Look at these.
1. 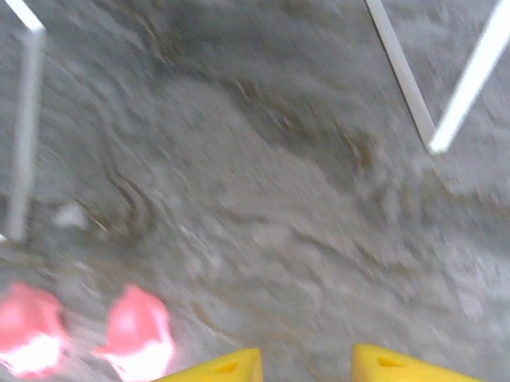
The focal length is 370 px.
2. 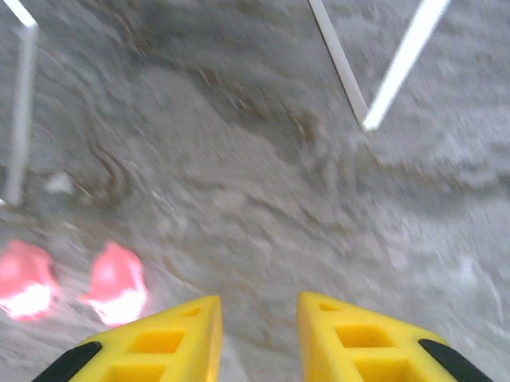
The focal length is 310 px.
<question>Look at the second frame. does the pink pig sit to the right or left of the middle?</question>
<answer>Left.</answer>
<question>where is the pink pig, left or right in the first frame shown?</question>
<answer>Left.</answer>
